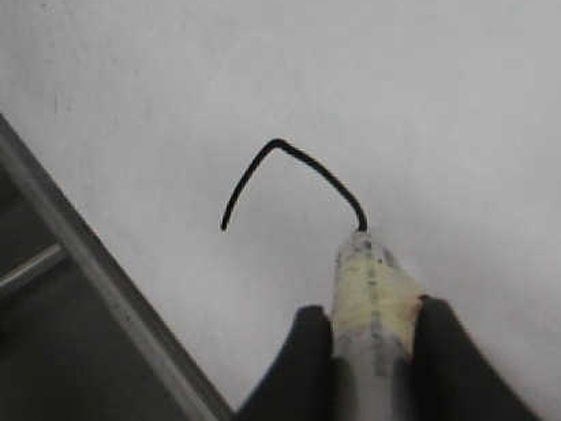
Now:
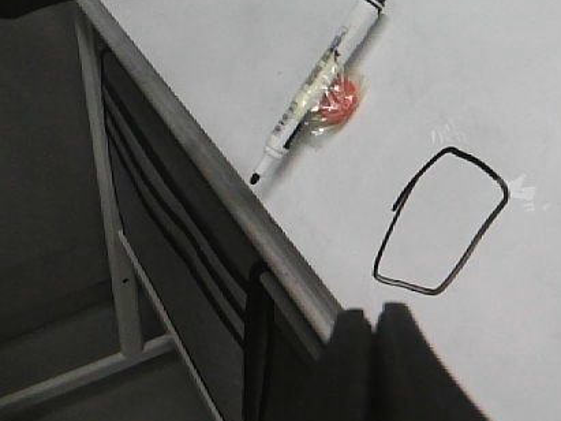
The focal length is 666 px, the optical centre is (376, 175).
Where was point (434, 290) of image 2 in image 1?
hidden
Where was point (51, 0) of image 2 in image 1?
moved
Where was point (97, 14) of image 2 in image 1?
out of view
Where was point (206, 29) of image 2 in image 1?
out of view
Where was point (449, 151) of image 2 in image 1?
[278, 143]
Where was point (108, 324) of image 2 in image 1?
hidden
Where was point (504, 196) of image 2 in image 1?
[360, 221]
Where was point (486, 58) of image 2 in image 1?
out of view
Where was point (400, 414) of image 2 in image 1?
on the gripper
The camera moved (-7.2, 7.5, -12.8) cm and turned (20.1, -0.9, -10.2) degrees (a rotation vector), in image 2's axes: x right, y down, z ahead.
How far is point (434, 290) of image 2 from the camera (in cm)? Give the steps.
In image 1: hidden, so can't triangulate
Estimated depth ≈ 33.0 cm
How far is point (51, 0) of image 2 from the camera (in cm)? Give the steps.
In image 1: it moved, so can't triangulate
Estimated depth ≈ 26.8 cm
